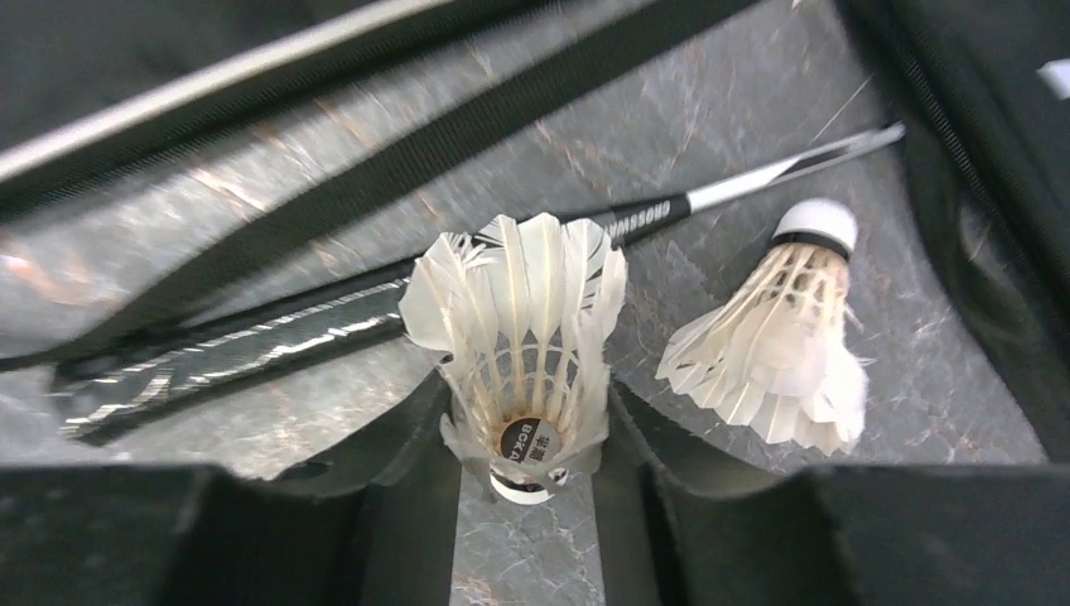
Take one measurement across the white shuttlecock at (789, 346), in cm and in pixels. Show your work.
Physical span ≈ 7.8 cm
Edge pixels: (743, 425), (856, 233)
Span in the image = √((856 − 743)² + (425 − 233)²) = 223 px
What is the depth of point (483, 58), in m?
0.187
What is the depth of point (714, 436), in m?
0.217
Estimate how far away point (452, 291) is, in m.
0.133
